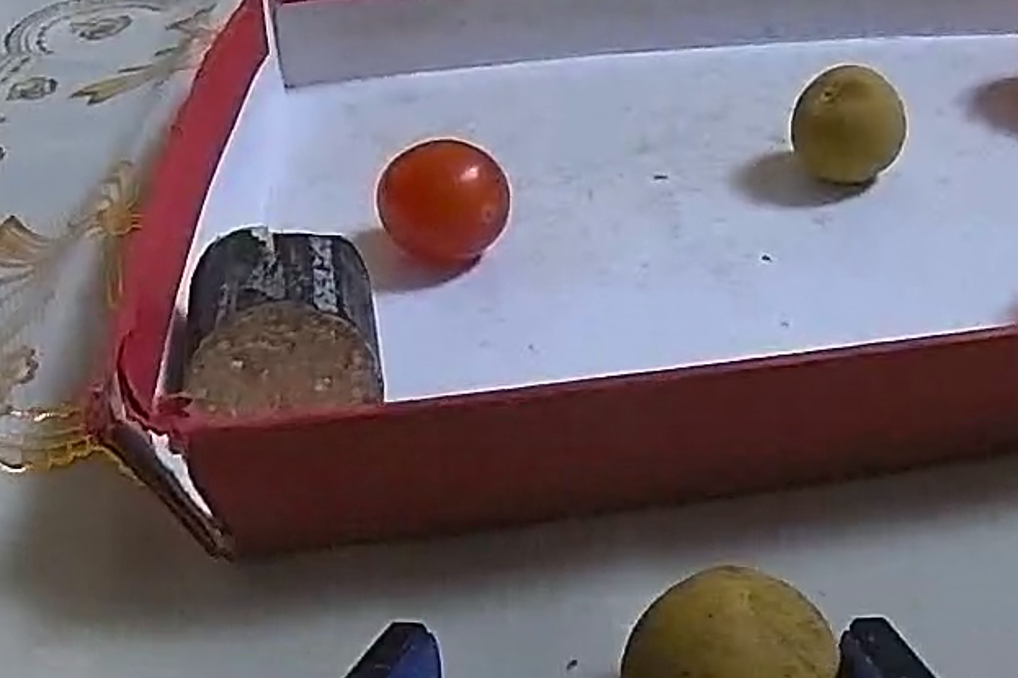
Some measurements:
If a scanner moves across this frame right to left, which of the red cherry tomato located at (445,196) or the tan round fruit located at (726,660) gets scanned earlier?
the tan round fruit
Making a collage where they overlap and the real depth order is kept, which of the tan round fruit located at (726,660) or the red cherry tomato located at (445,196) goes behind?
the red cherry tomato
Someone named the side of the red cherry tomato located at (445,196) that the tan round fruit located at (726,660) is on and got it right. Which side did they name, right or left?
right
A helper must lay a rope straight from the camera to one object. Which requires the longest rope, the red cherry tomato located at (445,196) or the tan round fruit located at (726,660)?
the red cherry tomato
